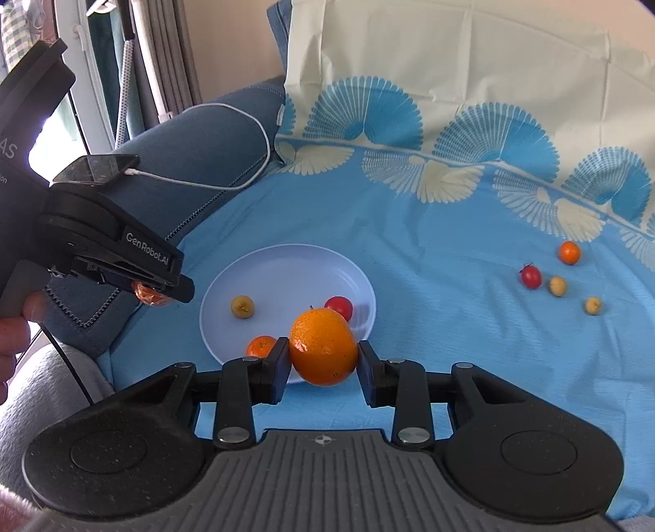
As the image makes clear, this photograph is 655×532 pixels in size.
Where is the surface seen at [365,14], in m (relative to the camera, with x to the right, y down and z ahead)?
(0.085, -0.536, 0.458)

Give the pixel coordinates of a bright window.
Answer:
[53,135]

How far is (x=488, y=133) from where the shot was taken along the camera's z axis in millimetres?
507

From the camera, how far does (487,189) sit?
515 millimetres

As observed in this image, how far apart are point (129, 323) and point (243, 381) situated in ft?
1.171

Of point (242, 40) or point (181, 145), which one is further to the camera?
point (242, 40)

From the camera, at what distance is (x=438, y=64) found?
474mm

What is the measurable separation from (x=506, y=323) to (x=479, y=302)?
0.044 metres

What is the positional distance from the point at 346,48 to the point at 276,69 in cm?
35.9

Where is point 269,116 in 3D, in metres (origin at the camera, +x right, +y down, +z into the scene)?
(-0.119, -0.338, 0.588)

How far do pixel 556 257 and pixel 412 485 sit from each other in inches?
19.62

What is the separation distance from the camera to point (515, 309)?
1.091 ft

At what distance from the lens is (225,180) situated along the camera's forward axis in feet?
1.668

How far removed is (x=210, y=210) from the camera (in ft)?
1.609

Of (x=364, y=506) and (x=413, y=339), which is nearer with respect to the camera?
(x=364, y=506)

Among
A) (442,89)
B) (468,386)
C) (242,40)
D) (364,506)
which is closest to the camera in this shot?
(364,506)

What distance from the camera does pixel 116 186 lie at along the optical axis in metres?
0.323

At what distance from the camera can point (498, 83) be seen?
0.444 meters
